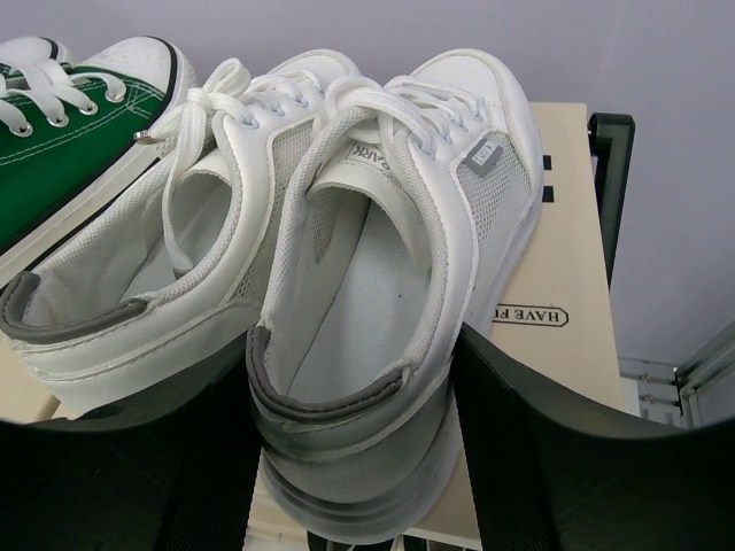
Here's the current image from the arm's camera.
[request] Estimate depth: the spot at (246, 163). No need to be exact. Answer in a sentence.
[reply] The camera sees the spot at (246, 163) at a depth of 0.15 metres.
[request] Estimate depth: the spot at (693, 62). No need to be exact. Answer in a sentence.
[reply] The camera sees the spot at (693, 62) at a depth of 0.31 metres.
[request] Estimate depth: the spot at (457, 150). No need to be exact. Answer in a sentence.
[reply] The camera sees the spot at (457, 150) at a depth of 0.16 metres.
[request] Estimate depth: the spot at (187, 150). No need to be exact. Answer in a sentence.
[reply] The camera sees the spot at (187, 150) at a depth of 0.16 metres.
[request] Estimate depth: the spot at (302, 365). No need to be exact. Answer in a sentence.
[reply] The camera sees the spot at (302, 365) at a depth of 0.14 metres.
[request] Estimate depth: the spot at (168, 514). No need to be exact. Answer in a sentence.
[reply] The camera sees the spot at (168, 514) at a depth of 0.07 metres.
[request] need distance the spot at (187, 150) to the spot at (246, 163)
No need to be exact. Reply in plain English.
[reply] Straight-line distance, the spot at (187, 150) to the spot at (246, 163): 0.02 metres.
